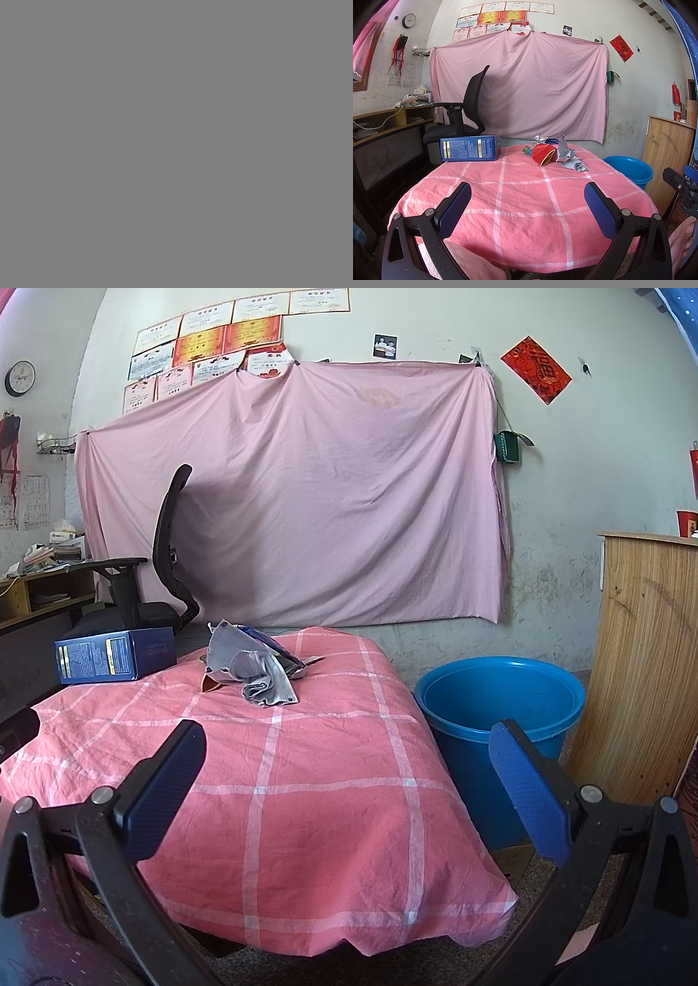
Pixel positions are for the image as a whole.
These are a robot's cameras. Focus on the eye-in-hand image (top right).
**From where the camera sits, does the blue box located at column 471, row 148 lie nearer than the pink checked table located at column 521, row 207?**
No

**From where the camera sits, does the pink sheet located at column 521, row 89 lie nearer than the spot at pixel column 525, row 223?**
No

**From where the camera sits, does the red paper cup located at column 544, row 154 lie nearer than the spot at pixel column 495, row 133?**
Yes

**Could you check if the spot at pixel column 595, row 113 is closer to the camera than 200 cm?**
Yes

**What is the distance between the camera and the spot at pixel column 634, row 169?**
50.4 cm

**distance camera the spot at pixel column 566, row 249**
13.4 cm

